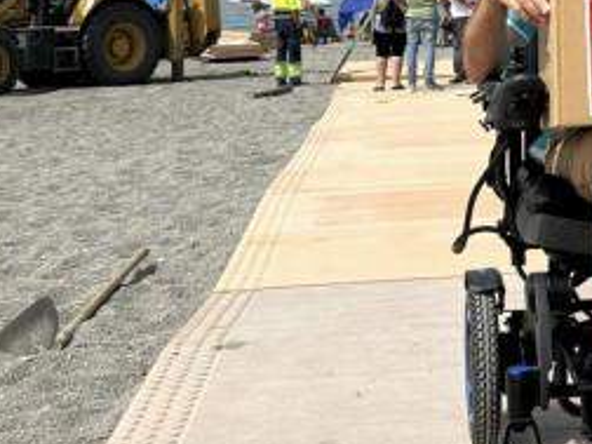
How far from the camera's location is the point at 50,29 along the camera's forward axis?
16.6 meters

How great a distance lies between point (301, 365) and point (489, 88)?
149cm

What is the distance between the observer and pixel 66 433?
4059mm

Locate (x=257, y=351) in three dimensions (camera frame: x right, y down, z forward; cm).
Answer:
(-12, 43, 434)

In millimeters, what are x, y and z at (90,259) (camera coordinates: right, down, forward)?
(-1004, 182, 6543)

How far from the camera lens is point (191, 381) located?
402 cm

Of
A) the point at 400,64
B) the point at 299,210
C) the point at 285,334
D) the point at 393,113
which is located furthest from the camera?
the point at 400,64

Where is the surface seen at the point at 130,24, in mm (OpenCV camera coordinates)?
(-2127, -2555, 16947)

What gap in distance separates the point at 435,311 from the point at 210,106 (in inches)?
381

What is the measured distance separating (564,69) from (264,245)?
382 cm

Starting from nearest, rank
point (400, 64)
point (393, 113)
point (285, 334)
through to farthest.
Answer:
point (285, 334) → point (393, 113) → point (400, 64)

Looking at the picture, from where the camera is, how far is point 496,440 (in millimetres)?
3101

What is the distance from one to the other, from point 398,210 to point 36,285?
1.90 metres

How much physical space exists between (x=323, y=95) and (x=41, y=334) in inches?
399

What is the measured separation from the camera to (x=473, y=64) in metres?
2.94

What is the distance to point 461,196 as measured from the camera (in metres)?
7.18

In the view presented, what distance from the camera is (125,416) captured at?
3729 millimetres

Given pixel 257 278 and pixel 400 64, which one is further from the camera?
pixel 400 64

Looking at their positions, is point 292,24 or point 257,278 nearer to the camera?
point 257,278

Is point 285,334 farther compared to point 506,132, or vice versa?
point 285,334

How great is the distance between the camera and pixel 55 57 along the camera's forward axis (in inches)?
656

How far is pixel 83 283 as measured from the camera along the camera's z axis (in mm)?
6066

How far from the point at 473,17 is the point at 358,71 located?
1539cm
